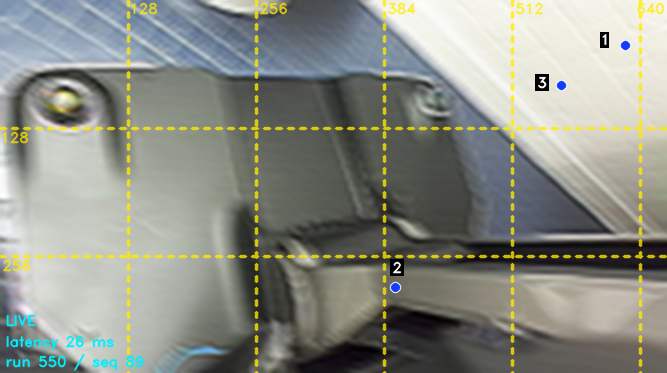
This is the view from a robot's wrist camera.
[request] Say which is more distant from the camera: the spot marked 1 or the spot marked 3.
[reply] The spot marked 3.
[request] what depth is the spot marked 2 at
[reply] 26.6 centimeters.
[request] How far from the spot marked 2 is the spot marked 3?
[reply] 107.3 centimeters.
